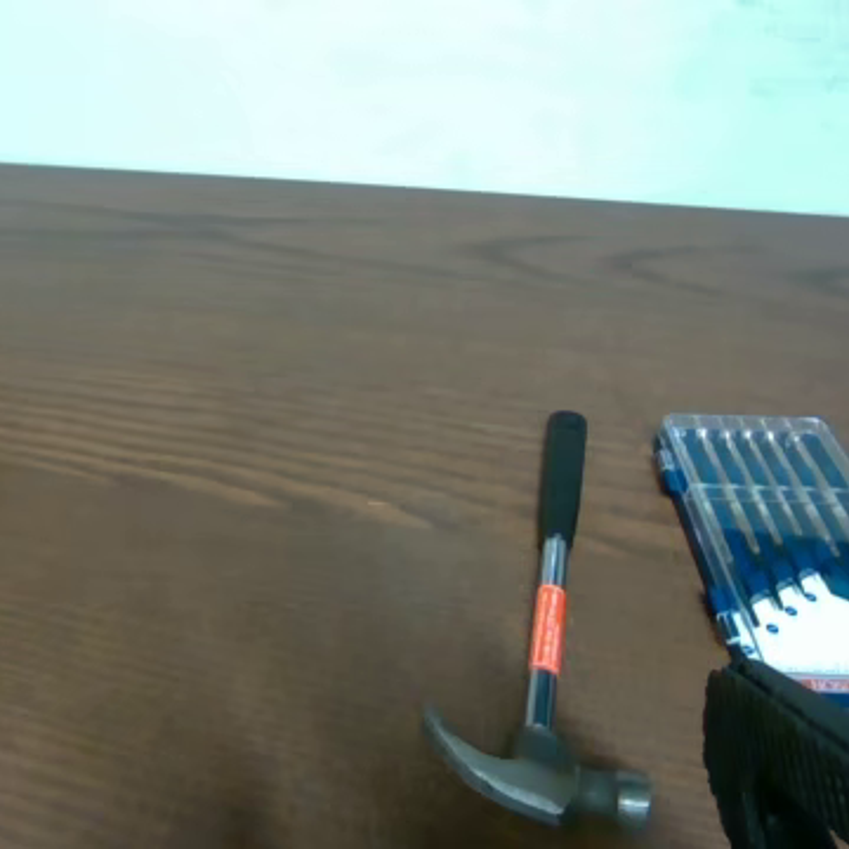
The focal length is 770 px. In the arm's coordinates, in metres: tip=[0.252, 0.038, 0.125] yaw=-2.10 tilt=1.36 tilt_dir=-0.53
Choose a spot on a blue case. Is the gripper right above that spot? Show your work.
Blue case: at (831, 609)
Where the gripper would land: below the image
Error right in the image ≈ 0.170 m
Error up in the image ≈ 0.113 m
Image right, in the arm's axes = (cos(yaw), sin(yaw)) = (cos(-2.10), sin(-2.10)) = (-0.505, -0.863)
Image up, in the arm's axes = (-sin(yaw), cos(yaw)) = (0.863, -0.505)
Move = error right * image right + error up * image up = 0.170 * (-0.505, -0.863) + 0.113 * (0.863, -0.505) = (0.012, -0.204) m
Target = tip + move = (0.252, 0.038) + (0.012, -0.204) = (0.264, -0.166) m
Length of the move = sqrt(0.012^2 + (-0.204)^2) = 0.204 m
Lined up (within 0.02 m)? 0.204 >= 0.02, so no
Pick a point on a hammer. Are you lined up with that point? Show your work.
Hammer: at (536, 781)
Where the gripper would land: below the image
Error right in the image ≈ 0.055 m
Error up in the image ≈ 0.051 m
Image right, in the arm's axes = (cos(yaw), sin(yaw)) = (cos(-2.10), sin(-2.10)) = (-0.505, -0.863)
Image up, in the arm's axes = (-sin(yaw), cos(yaw)) = (0.863, -0.505)
Move = error right * image right + error up * image up = 0.055 * (-0.505, -0.863) + 0.051 * (0.863, -0.505) = (0.016, -0.073) m
Target = tip + move = (0.252, 0.038) + (0.016, -0.073) = (0.268, -0.035) m
Length of the move = sqrt(0.016^2 + (-0.073)^2) = 0.075 m
Lined up (within 0.02 m)? 0.075 >= 0.02, so no
